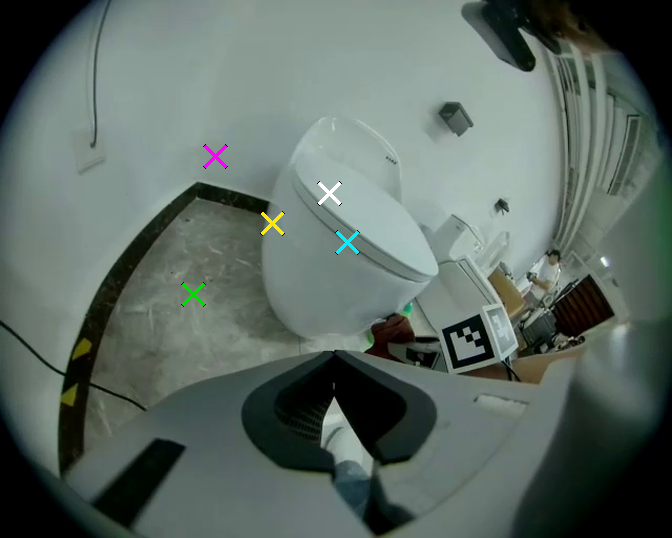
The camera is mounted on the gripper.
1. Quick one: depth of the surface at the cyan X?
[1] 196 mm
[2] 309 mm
1
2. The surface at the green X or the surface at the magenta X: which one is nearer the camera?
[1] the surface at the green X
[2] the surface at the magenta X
1
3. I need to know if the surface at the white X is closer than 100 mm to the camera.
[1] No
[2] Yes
1
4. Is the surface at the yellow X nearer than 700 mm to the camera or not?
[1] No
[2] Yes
2
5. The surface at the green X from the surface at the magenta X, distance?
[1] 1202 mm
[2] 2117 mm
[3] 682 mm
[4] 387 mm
3
